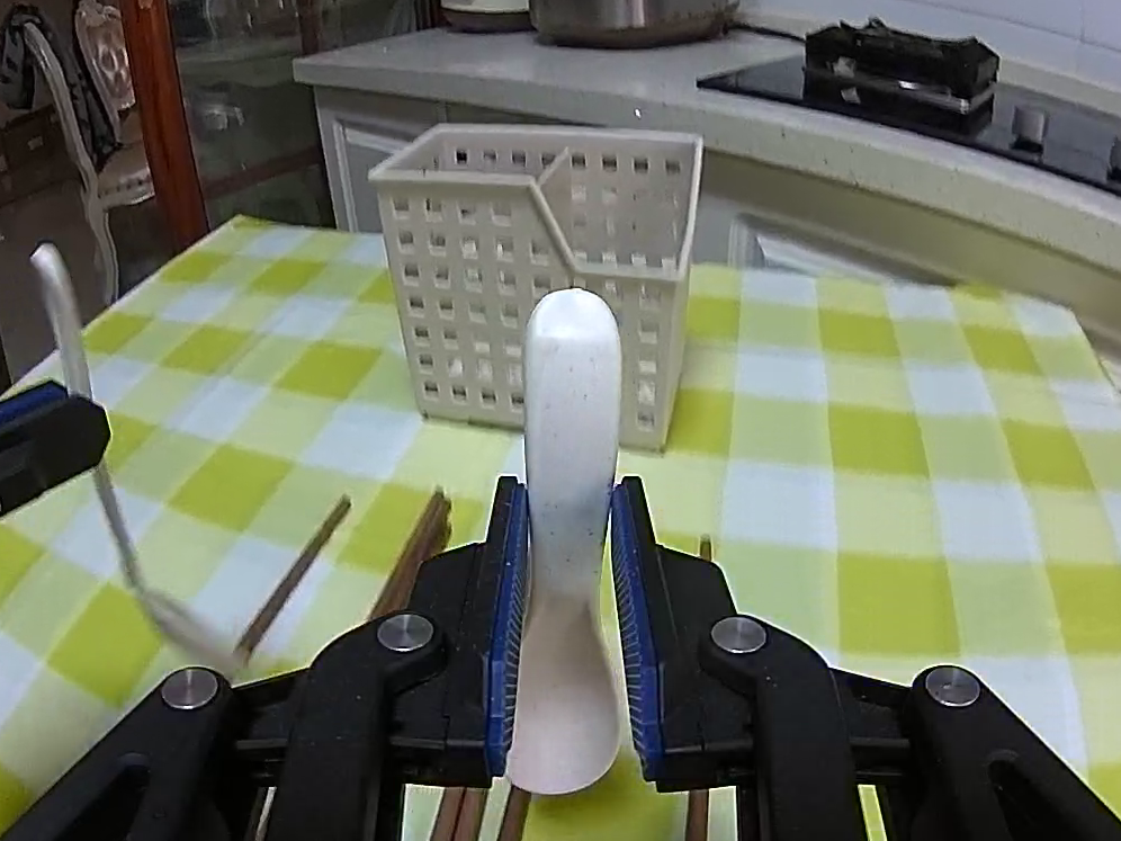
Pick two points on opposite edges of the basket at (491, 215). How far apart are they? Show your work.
True span ≈ 16.2 cm
Edge pixels: (512, 426), (539, 128)
Apparent span = sqrt((539 - 512)^2 + (426 - 128)^2) = 299 px
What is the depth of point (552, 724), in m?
0.140
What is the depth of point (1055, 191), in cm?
44.6
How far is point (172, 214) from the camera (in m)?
1.140
